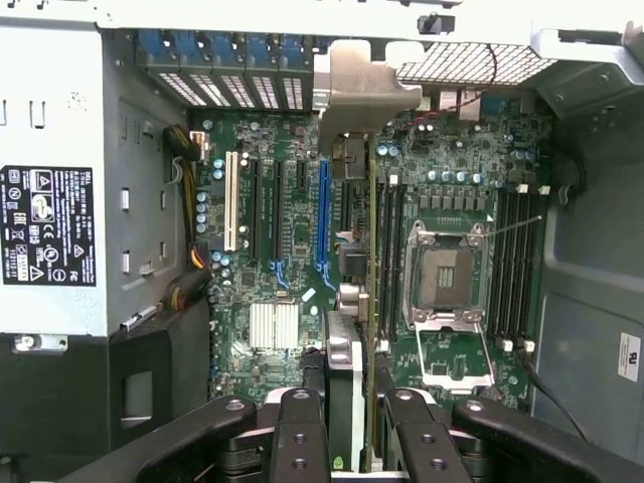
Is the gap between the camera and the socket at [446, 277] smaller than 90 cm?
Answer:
Yep.
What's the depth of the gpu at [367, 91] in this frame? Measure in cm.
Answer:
10.6 cm.
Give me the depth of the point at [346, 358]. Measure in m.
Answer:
0.127 m.
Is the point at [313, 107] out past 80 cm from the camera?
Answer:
Nope.
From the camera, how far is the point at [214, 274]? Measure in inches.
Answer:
14.2 in.
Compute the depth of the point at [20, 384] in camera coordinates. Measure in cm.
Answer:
21.8 cm.
